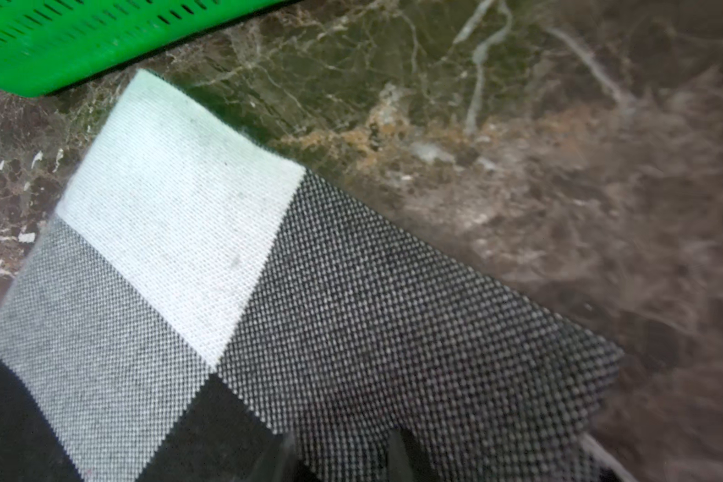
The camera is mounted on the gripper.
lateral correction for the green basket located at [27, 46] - left
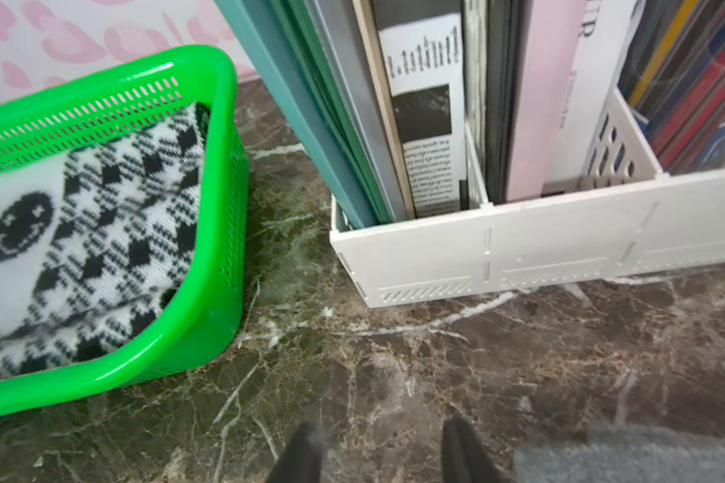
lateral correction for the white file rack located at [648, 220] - right
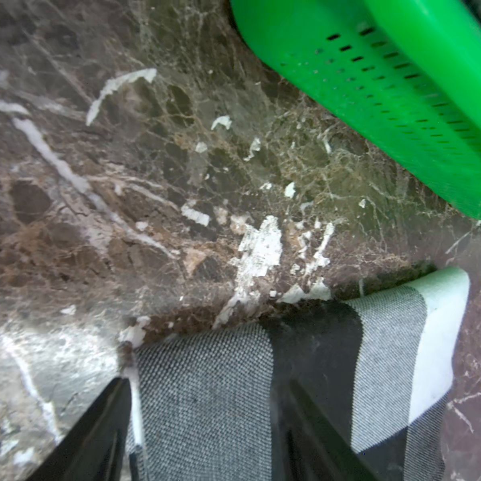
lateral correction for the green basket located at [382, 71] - right
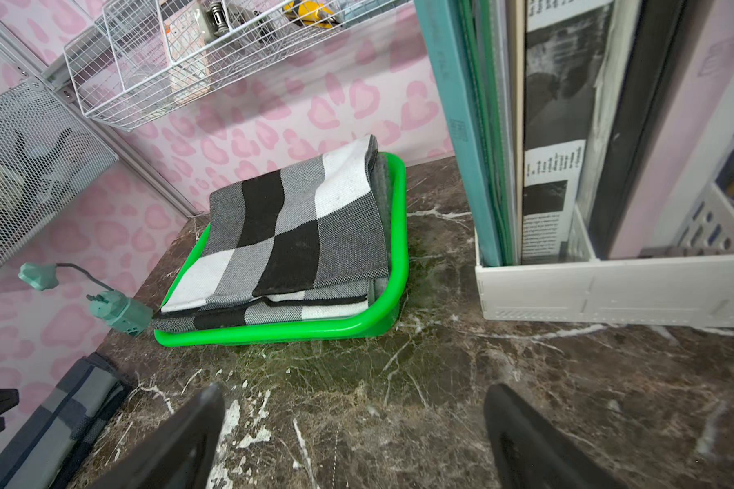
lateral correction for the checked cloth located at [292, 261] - left
